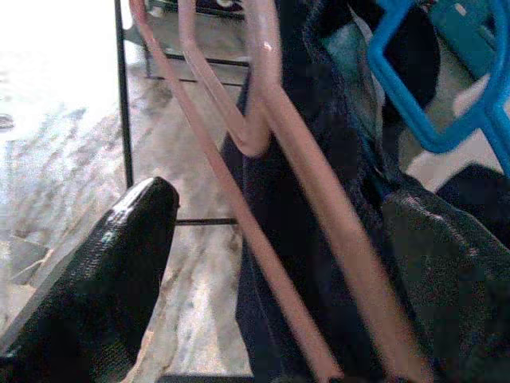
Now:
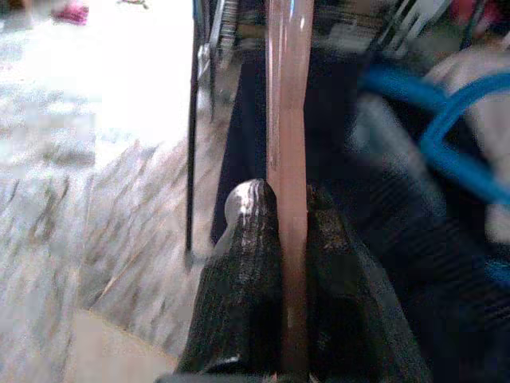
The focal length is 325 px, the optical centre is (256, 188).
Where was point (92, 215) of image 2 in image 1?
[18, 185]
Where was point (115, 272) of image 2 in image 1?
[53, 243]
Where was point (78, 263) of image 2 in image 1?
[7, 237]
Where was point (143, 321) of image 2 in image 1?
hidden
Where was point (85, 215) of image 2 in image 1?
[9, 185]
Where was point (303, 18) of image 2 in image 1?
moved
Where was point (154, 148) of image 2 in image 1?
[84, 109]
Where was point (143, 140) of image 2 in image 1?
[68, 101]
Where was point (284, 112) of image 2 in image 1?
moved
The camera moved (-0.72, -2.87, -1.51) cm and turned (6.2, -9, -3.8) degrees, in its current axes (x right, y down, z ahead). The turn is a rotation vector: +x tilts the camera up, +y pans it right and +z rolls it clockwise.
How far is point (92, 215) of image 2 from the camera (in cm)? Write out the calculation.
Same point in image 1: (18, 185)
Lens distortion: small
Corrected for the turn = (18, 185) rotated by (-6.2, 9, 3.8) degrees = (88, 206)
Parallax in y = 206 - 215 = -9 px, too small to triangulate
Depth: about 92.2 cm
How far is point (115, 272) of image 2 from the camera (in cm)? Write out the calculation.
Same point in image 1: (53, 243)
Lens distortion: small
Corrected for the turn = (53, 243) rotated by (-6.2, 9, 3.8) degrees = (111, 263)
Parallax in y = 263 - 272 = -9 px, too small to triangulate
Depth: about 82.4 cm
